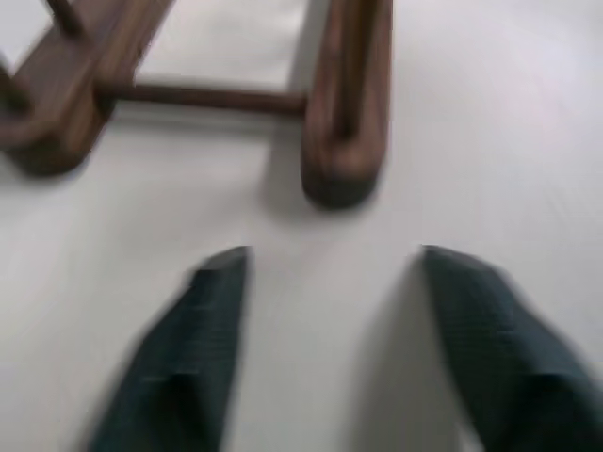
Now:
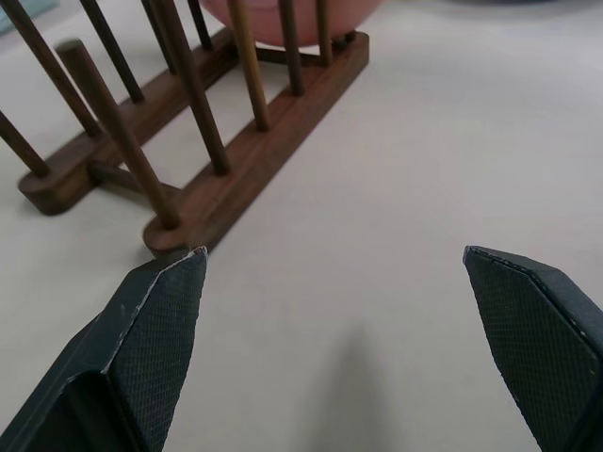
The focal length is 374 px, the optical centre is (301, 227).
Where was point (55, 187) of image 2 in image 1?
moved
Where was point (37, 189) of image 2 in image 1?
moved
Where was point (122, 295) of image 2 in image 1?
on the gripper
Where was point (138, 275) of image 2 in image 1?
on the gripper
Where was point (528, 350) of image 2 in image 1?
on the gripper
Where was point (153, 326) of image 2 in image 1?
on the gripper
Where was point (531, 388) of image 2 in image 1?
on the gripper
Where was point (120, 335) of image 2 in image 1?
on the gripper
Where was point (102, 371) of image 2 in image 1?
on the gripper
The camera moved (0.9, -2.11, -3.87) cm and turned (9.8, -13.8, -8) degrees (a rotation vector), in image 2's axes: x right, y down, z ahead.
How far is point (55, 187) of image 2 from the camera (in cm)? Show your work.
Same point in image 1: it moved, so can't triangulate
Depth ≈ 18.9 cm
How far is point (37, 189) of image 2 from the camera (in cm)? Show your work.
Same point in image 1: it moved, so can't triangulate
Depth ≈ 18.6 cm
